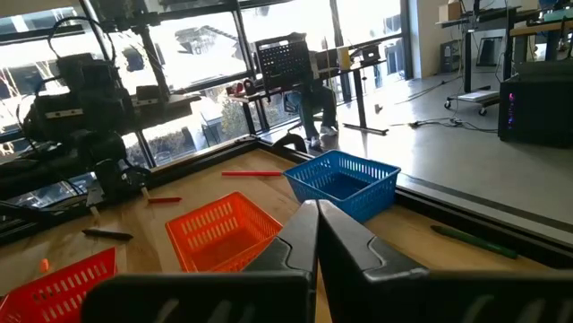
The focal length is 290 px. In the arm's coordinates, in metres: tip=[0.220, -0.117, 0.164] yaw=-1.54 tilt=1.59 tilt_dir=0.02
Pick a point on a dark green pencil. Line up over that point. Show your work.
Dark green pencil: pixel (444, 231)
Spot straight below the gripper: below the picture
Error right in the picture ≈ 0.141 m
Error up in the picture ≈ 0.202 m
Picture right, in the arm's axes = (cos(yaw), sin(yaw)) = (cos(-1.54), sin(-1.54)) = (0.031, -1.000)
Picture up, in the arm's axes = (-sin(yaw), cos(yaw)) = (1.000, 0.031)
Move = error right · picture right + error up · picture up = 0.141 · (0.031, -1.000) + 0.202 · (1.000, 0.031) = (0.206, -0.135) m
Goal = tip + move = (0.220, -0.117) + (0.206, -0.135) = (0.426, -0.252) m
Length of the move = √(0.206² + (-0.135)²) = 0.246 m
Lined up to begin with (within 0.02 m)? 0.246 ≥ 0.02, so no
